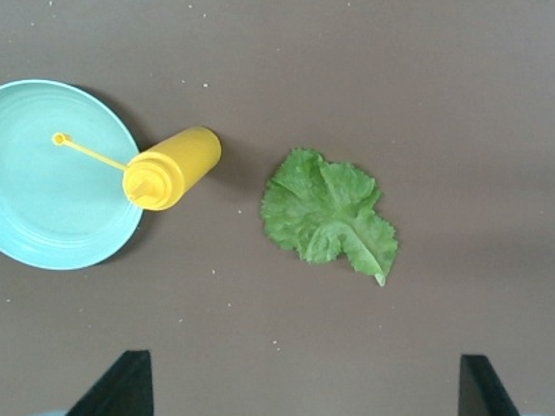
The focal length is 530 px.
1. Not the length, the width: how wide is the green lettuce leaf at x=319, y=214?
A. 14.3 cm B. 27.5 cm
A. 14.3 cm
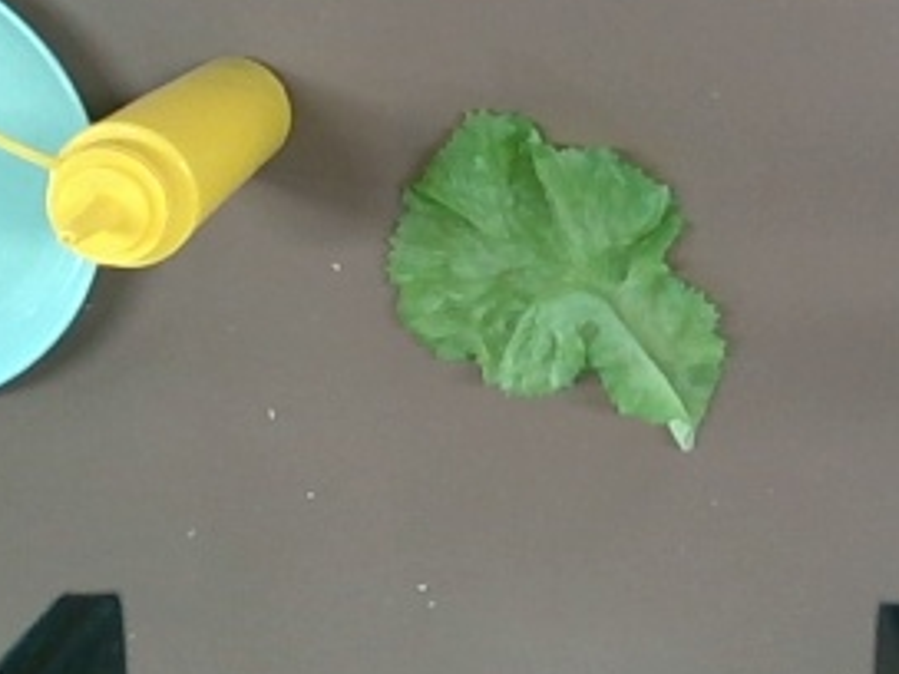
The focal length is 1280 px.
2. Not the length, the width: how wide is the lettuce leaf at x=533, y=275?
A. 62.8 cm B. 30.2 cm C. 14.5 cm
C. 14.5 cm
